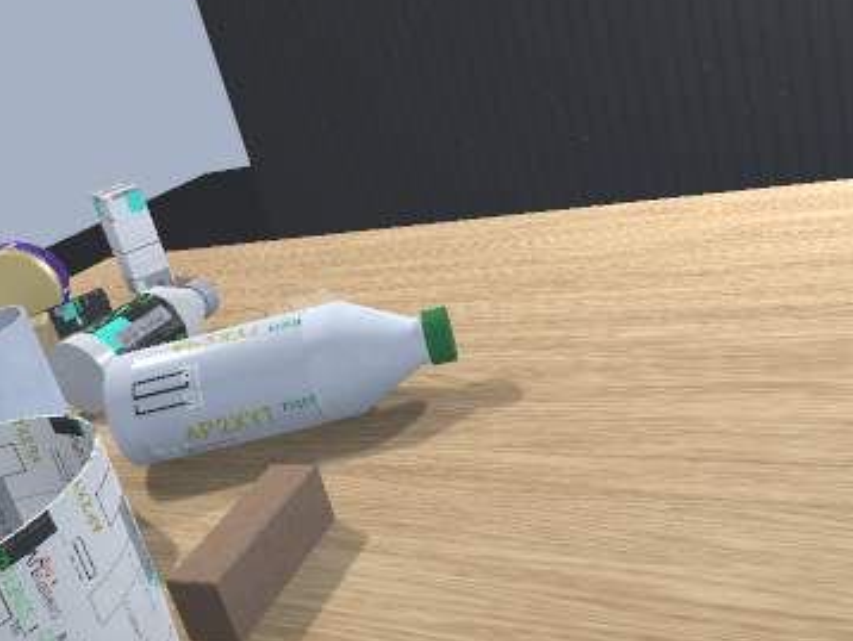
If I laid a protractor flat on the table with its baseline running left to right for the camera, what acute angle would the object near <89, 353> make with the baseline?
Roughly 64°
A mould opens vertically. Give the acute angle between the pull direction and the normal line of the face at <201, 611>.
Roughly 90°
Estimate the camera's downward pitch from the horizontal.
Roughly 21°
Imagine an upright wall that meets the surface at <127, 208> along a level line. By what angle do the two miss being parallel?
Roughly 0°
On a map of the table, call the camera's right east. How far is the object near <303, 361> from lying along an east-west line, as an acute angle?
Roughly 0°
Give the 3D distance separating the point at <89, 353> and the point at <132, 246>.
Roughly 0.273 meters
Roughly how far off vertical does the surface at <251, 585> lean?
Roughly 0°
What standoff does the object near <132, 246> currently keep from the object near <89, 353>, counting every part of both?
Roughly 0.158 meters
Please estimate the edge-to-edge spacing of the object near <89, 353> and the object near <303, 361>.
Roughly 0.061 meters
